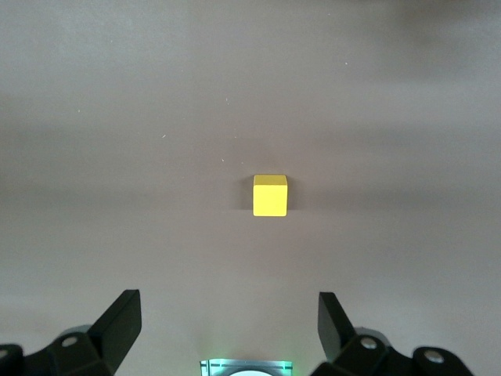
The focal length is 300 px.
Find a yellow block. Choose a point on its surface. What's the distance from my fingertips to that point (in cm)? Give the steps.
Where the fingertips would meet: pixel (232, 299), depth ≈ 16.4 cm
Yellow block: pixel (270, 187), depth ≈ 43.4 cm
Forward = object depth − fingertip depth = 43.4 − 16.4 = 27.0 cm
Right of the fingertips ≈ 3.7 cm
Down from the fingertips ≈ -6.2 cm
Total distance = √(forward² + right² + down²) = √(27.0² + 3.7² + (-6.2)²) = 27.9 cm
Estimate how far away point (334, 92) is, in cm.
43.1
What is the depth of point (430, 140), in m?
0.452
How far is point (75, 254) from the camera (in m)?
0.543
